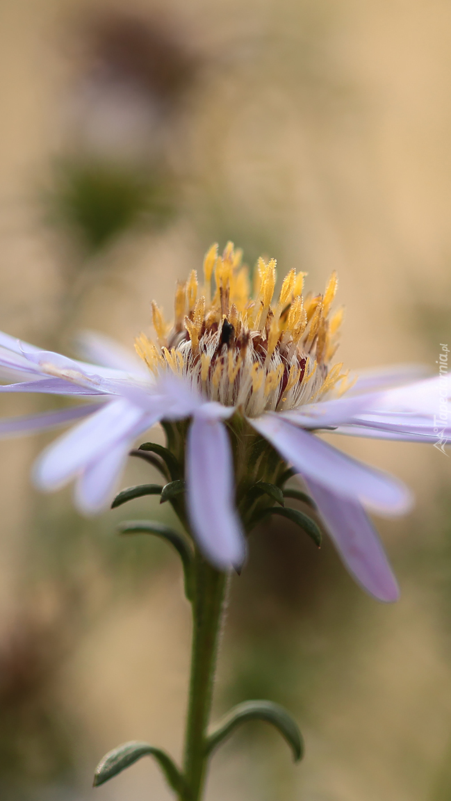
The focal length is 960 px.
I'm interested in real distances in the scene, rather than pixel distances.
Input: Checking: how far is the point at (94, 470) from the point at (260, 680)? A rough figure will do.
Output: Approx. 5 centimeters.
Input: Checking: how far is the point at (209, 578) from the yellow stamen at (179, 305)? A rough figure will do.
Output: Approx. 2 centimeters.
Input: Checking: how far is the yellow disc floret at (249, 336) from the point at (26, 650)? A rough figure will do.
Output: Approx. 4 centimeters.
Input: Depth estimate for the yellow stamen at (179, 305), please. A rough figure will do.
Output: Approx. 6 centimeters.
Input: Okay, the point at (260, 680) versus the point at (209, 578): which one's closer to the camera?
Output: The point at (209, 578).
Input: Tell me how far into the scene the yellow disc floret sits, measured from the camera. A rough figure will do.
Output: Approx. 6 centimeters.
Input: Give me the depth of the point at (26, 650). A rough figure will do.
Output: Approx. 9 centimeters.
